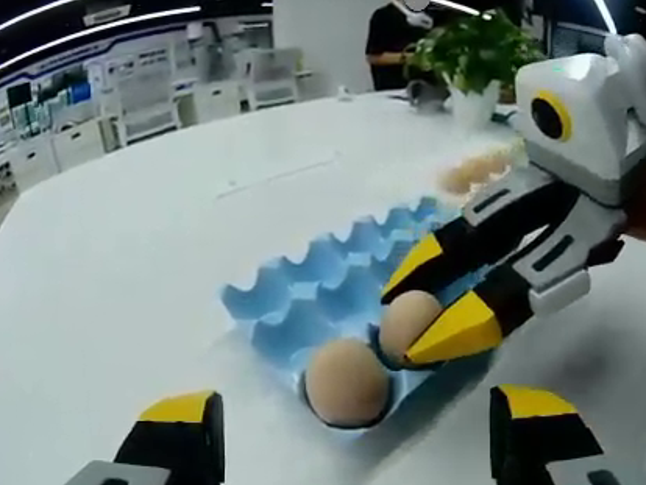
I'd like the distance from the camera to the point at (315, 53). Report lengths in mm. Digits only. 2895
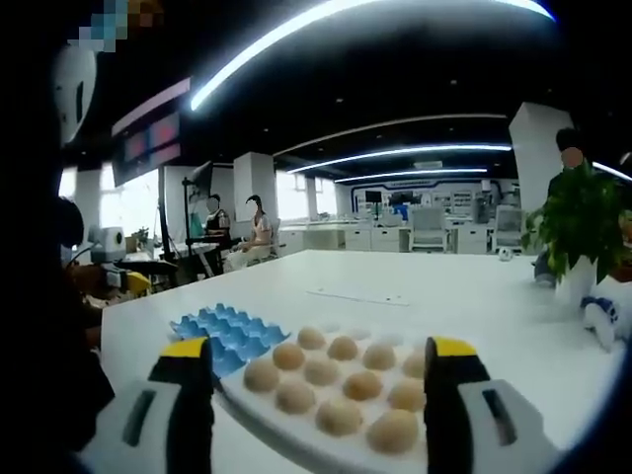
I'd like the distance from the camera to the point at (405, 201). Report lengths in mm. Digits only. 5296
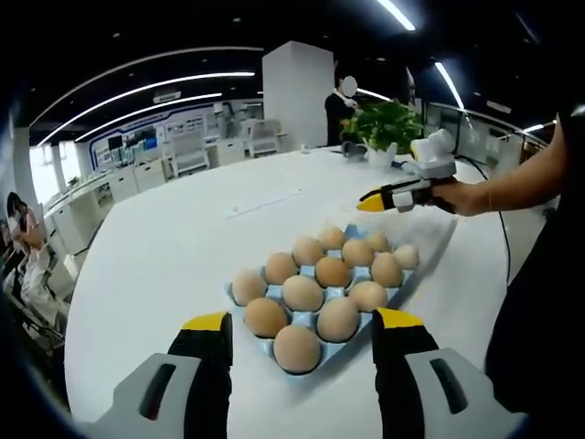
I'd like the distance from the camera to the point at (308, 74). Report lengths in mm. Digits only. 2630
